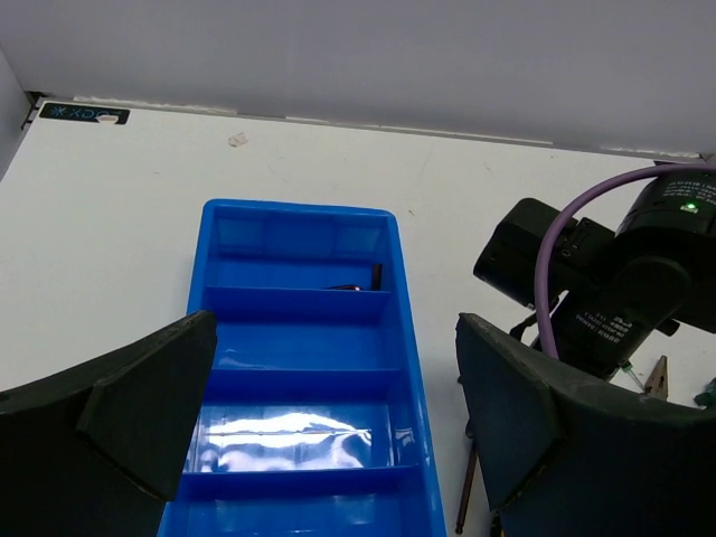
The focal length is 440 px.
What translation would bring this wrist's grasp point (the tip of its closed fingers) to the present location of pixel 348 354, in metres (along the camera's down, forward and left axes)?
(0.068, 0.307, -0.004)

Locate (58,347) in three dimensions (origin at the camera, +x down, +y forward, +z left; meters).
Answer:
(0.071, 0.416, 0.279)

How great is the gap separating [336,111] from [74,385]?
671 millimetres

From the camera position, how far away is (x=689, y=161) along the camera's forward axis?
79.7 cm

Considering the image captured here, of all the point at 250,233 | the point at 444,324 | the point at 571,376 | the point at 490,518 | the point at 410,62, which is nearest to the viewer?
the point at 571,376

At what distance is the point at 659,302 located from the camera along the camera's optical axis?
9.45 inches

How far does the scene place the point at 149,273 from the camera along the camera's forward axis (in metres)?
0.478

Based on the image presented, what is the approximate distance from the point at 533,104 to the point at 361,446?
0.600 meters

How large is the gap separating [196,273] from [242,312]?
75mm

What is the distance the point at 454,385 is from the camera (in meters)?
0.462

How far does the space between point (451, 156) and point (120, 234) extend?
47.7 cm

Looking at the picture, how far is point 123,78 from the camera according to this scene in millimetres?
623

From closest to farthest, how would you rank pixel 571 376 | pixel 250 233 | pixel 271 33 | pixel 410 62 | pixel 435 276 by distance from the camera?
pixel 571 376
pixel 250 233
pixel 435 276
pixel 271 33
pixel 410 62

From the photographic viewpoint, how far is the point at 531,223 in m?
0.298

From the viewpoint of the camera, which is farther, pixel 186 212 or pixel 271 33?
pixel 271 33

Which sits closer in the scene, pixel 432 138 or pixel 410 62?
pixel 410 62

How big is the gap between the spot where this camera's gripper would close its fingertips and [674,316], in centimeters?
21.4

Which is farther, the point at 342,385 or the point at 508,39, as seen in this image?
the point at 508,39

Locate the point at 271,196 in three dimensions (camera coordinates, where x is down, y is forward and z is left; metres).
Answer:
(-0.099, 0.570, 0.101)

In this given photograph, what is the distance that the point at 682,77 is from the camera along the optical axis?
0.684 metres

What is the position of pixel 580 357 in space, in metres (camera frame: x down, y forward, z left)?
(0.057, 0.292, -0.154)

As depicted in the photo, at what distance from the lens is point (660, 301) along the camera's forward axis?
24.0 centimetres

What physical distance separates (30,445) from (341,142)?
62.9cm

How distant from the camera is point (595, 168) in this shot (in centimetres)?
72.5

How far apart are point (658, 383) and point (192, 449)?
50.0 cm

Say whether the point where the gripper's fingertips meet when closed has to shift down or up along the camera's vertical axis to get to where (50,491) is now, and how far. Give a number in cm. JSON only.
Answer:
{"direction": "down", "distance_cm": 1.9}

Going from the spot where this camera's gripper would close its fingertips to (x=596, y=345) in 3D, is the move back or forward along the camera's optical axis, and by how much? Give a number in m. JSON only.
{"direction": "forward", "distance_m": 0.131}
